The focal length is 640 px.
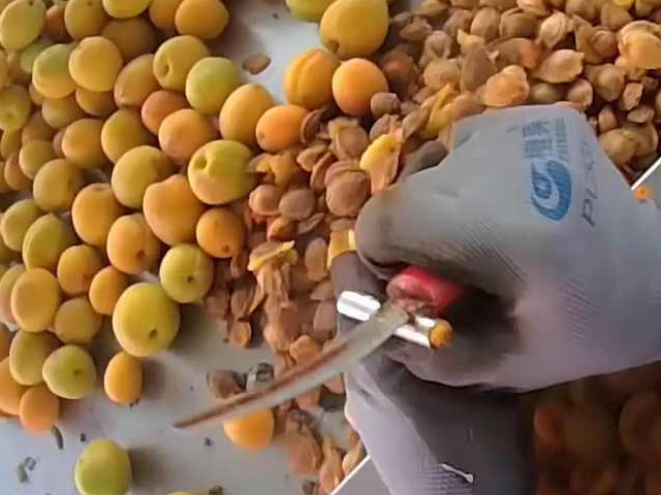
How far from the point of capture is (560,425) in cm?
47.3

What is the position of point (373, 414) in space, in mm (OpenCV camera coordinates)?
(15, 60, 224)

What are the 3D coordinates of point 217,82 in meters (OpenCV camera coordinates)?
(-0.084, -0.119, 0.444)

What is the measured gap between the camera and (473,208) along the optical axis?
18.4cm

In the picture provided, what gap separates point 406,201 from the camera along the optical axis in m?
0.188

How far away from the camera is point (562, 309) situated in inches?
7.38

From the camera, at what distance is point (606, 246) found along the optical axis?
18.4 centimetres

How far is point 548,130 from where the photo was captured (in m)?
0.199

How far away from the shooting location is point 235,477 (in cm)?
41.4

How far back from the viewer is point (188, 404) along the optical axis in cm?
44.4

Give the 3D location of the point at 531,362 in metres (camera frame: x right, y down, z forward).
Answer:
(0.065, 0.037, 0.198)

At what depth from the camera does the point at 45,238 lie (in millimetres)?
493
